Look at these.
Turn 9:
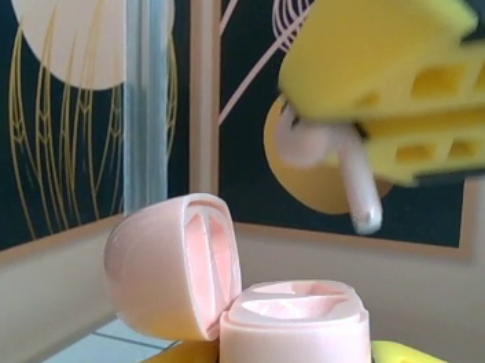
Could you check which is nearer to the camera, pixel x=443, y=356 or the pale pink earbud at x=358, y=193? the pale pink earbud at x=358, y=193
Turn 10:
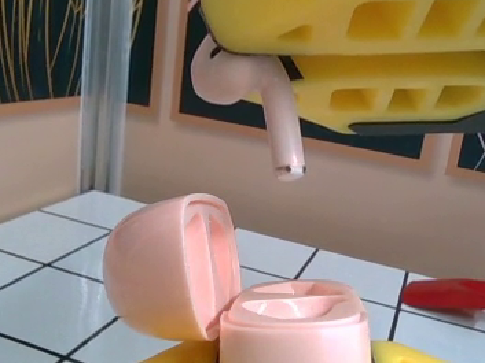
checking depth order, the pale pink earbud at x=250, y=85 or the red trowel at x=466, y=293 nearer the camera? the pale pink earbud
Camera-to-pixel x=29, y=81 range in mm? 623 millimeters
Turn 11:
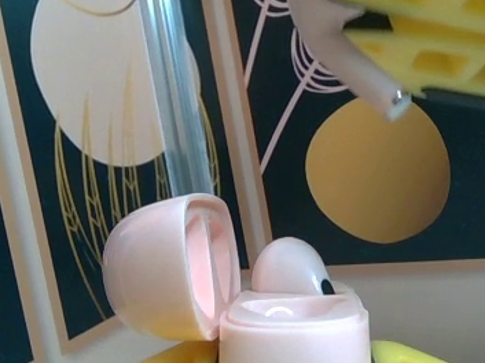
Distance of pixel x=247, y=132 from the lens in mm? 714 millimeters
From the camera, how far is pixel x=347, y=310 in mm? 73 millimeters
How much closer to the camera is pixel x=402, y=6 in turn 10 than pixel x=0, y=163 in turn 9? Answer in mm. 465 millimeters
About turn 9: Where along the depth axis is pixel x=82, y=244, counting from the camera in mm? 672 millimeters
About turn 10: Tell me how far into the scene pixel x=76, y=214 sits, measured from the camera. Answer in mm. 618 millimeters
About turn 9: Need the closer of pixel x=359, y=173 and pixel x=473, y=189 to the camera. pixel x=359, y=173
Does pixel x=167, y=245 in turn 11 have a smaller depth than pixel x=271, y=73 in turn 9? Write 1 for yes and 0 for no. 1
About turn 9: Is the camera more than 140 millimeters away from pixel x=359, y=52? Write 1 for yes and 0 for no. 0
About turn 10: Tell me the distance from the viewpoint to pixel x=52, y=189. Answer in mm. 696 millimeters
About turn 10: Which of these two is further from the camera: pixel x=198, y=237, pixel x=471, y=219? pixel x=471, y=219
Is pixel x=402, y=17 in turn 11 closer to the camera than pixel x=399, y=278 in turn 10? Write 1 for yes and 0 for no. 1
